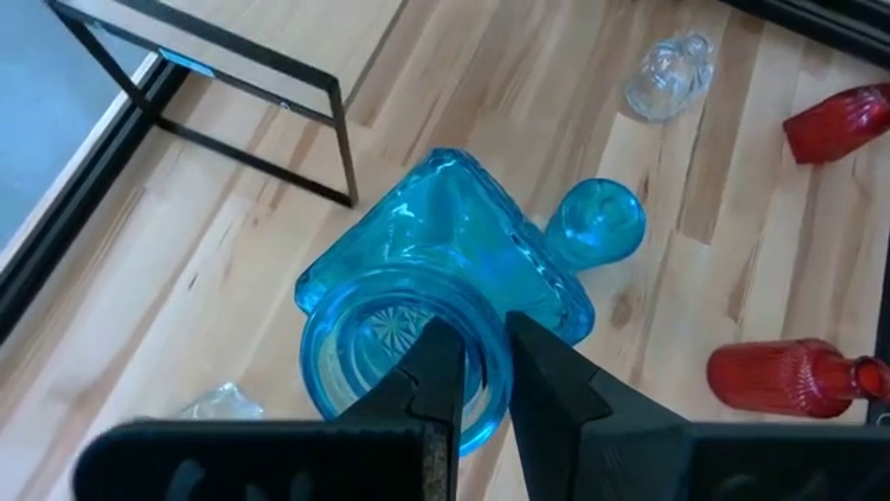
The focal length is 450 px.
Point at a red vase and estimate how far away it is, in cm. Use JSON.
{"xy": [826, 131], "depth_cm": 45.2}
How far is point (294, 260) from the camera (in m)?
0.40
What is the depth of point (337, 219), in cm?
41.5
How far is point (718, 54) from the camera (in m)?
0.52
